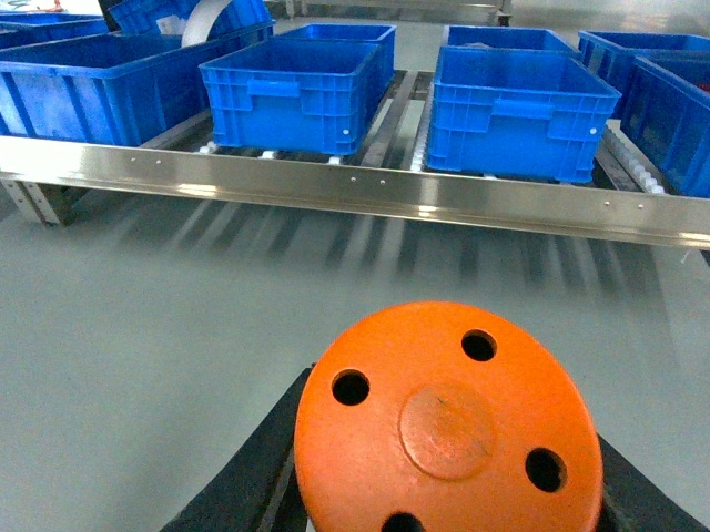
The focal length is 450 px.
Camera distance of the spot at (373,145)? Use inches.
36.3 inches
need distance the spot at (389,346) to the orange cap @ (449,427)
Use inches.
0.6 inches
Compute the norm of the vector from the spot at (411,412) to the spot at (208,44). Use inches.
50.9 inches
